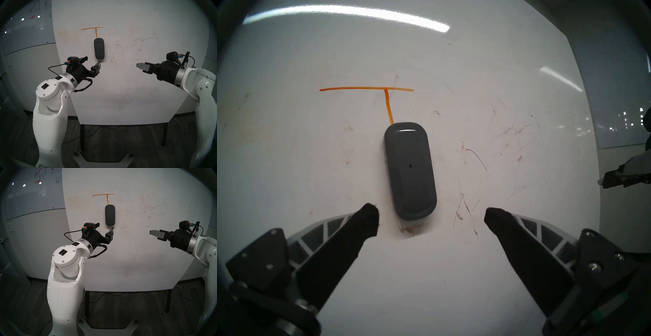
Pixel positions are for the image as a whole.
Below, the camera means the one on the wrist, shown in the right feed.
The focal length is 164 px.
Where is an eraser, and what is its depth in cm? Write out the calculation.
Pixel: (410, 170)
Edge pixels: (402, 122), (417, 220)
Size in pixels = √((417 - 402)² + (220 - 122)²) = 99 px
True size ≈ 12.6 cm
Depth = focal length × true size / size in pixels = 164 × 12.6 / 99 = 20.9 cm
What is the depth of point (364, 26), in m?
0.209
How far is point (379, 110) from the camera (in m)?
0.216
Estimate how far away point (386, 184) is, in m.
0.214
